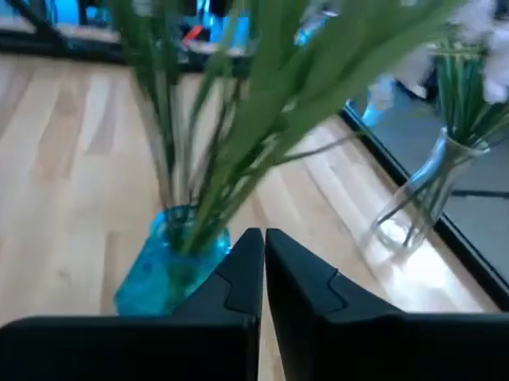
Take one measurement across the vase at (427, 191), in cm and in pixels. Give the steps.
True size ≈ 14.1 cm
Endpoints: (386, 247), (462, 145)
Size in pixels = sqrt((462 - 386)^2 + (247 - 145)^2) = 127 px
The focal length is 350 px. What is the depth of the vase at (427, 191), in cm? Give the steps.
Distance = focal length * true size / size in pixels = 350 * 14.1 / 127 = 38.9 cm
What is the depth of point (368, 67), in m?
0.123
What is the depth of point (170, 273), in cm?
19.7
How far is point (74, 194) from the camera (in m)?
0.369
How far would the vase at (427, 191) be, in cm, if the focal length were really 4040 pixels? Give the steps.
Distance = focal length * true size / size in pixels = 4040 * 14.1 / 127 = 448.5 cm
